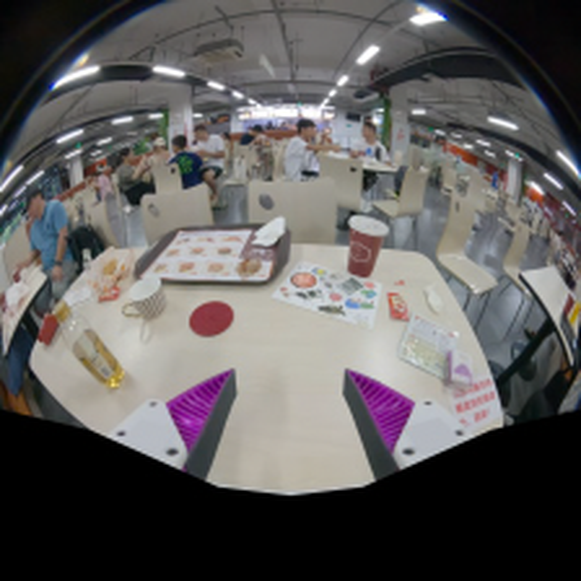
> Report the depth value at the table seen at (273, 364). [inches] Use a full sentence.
The scene depth at the table seen at (273, 364) is 13.7 inches.
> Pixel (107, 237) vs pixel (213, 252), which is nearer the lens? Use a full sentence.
For pixel (107, 237) versus pixel (213, 252), closer to the camera is pixel (213, 252).
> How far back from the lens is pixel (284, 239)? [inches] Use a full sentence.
In this image, the depth of pixel (284, 239) is roughly 23.2 inches.
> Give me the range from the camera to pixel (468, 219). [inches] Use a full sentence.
Pixel (468, 219) lies at roughly 42.2 inches from the camera.
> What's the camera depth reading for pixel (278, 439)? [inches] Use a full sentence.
The image puts pixel (278, 439) at a depth of 9.9 inches.
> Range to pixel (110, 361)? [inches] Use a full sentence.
From the viewpoint of this photo, pixel (110, 361) is 10.6 inches away.
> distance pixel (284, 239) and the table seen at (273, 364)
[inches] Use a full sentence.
Measured in 3D, the distance from pixel (284, 239) to the table seen at (273, 364) is 13.7 inches.
